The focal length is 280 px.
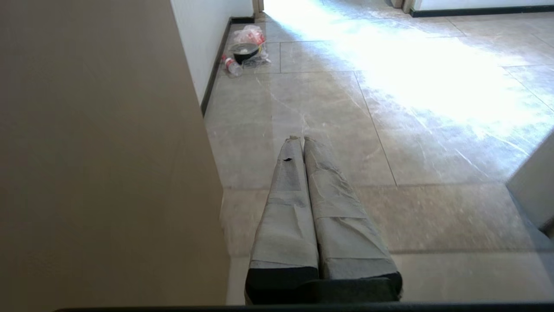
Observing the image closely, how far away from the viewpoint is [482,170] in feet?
3.385

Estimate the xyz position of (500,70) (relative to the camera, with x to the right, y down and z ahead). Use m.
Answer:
(1.218, -0.489, 1.530)

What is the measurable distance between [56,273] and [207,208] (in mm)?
416

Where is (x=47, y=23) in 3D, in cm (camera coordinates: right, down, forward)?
(-16.5, -9.9, 20.2)

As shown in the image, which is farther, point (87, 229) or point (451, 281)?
point (451, 281)

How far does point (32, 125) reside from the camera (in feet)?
0.612

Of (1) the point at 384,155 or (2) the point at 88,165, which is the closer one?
(2) the point at 88,165

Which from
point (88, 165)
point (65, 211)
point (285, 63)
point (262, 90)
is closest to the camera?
point (65, 211)

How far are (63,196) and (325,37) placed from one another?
1.966 m

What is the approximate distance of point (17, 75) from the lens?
177 millimetres

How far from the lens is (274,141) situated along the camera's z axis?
117.7 centimetres

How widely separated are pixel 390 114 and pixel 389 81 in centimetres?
29.0

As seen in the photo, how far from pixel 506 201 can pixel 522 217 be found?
0.217 ft

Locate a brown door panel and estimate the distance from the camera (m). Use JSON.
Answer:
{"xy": [100, 151], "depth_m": 0.256}

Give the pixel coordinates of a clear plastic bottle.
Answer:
[232,68]

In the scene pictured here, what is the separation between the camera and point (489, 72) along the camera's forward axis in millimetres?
1518

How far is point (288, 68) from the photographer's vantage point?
63.54 inches

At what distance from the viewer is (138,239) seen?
0.316 m

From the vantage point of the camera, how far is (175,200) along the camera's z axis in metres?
0.432
